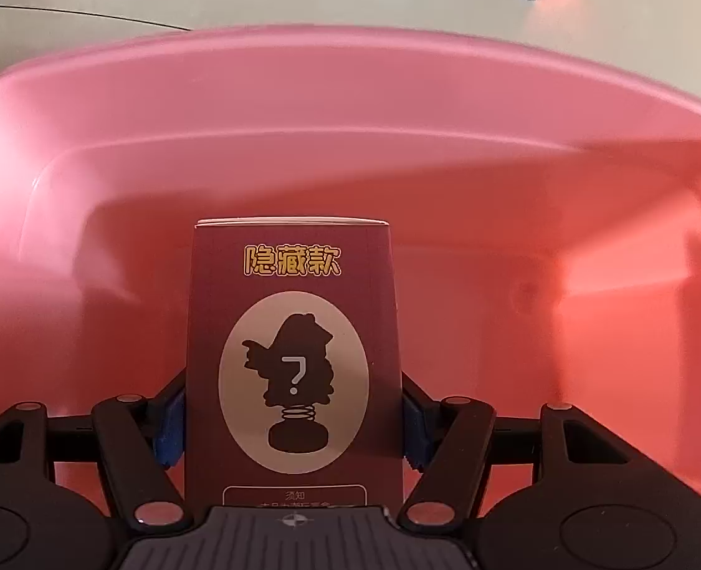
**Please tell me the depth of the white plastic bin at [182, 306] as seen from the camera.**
This photo doesn't show any white plastic bin.

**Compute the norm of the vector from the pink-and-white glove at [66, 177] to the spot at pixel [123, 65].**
I can't tell, because I don't see any pink-and-white glove.

**The open pink storage bin at [352, 72] nearer to the lens than the spot at pixel [349, 179]?**
Yep

**Locate the maroon toy box and estimate the distance from the camera (cm).**
[292, 353], 12.1 cm

